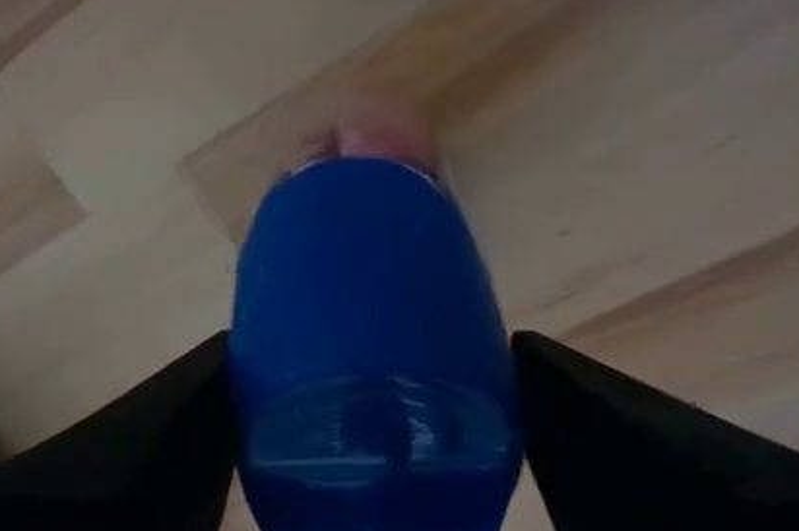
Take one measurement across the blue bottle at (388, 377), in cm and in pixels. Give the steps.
Real span ≈ 4.0 cm
Opposite edges: (233, 390), (513, 367)
Span in the image = √((513 - 233)² + (390 - 367)²) = 281 px
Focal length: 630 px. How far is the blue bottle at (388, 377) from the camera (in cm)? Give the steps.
Distance = focal length · real span / span in the image = 630 · 4.0 / 281 = 9.0 cm
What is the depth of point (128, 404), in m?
0.08
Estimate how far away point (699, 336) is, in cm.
17.0
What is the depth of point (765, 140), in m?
0.15
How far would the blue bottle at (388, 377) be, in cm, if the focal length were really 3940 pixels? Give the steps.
Distance = focal length · real span / span in the image = 3940 · 4.0 / 281 = 56.1 cm
